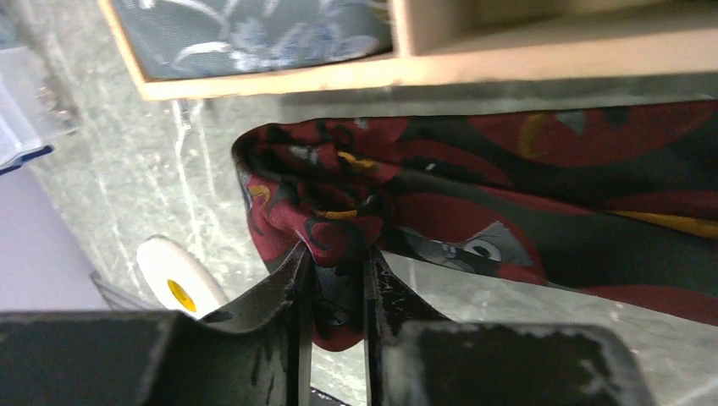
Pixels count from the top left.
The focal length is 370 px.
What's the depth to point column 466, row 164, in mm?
131 mm
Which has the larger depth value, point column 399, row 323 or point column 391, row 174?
point column 391, row 174
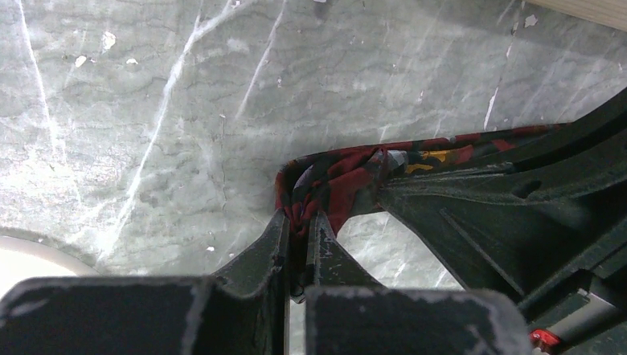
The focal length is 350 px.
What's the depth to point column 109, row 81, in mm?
136 mm
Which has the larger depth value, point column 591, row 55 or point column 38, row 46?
point column 591, row 55
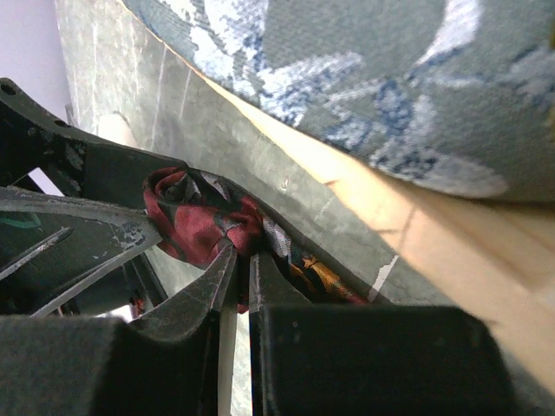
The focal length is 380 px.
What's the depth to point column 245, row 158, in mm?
160 mm
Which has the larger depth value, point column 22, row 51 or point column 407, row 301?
point column 22, row 51
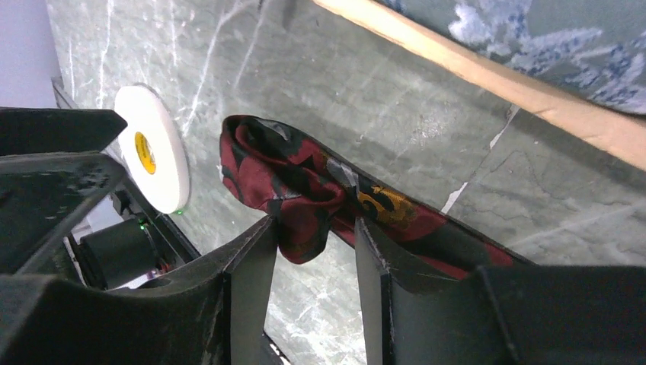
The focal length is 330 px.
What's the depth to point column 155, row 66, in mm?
261 mm
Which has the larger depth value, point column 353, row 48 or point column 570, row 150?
point column 353, row 48
